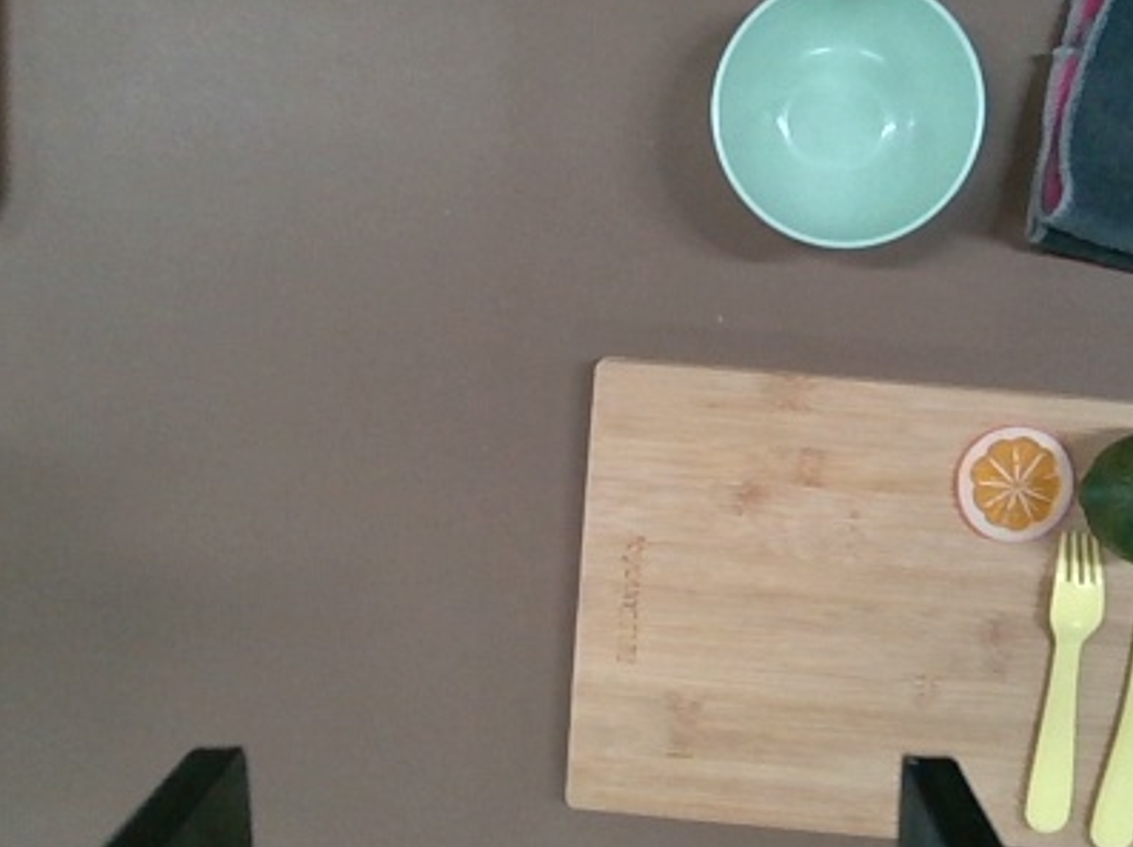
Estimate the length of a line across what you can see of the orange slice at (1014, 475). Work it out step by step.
Actual span ≈ 5.7 cm
Edges: (1014, 426), (1014, 540)
Span in pixels = 540 - 426 = 114 px
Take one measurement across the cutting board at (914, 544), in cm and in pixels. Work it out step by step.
Actual span ≈ 23.8 cm
Edges: (891, 834), (928, 385)
Span in pixels = sqrt((928 - 891)^2 + (834 - 385)^2) = 451 px
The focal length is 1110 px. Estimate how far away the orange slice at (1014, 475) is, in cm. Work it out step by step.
Distance = focal length * actual span / span in pixels = 1110 * 5.7 / 114 = 55.5 cm
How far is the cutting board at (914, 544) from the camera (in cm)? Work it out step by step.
Distance = focal length * actual span / span in pixels = 1110 * 23.8 / 451 = 58.6 cm
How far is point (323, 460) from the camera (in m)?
0.576
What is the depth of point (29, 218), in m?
0.567
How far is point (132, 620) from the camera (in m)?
0.592
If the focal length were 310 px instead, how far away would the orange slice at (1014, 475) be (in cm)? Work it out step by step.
Distance = focal length * actual span / span in pixels = 310 * 5.7 / 114 = 15.5 cm
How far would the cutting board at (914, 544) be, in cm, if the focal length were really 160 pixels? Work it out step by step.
Distance = focal length * actual span / span in pixels = 160 * 23.8 / 451 = 8.4 cm
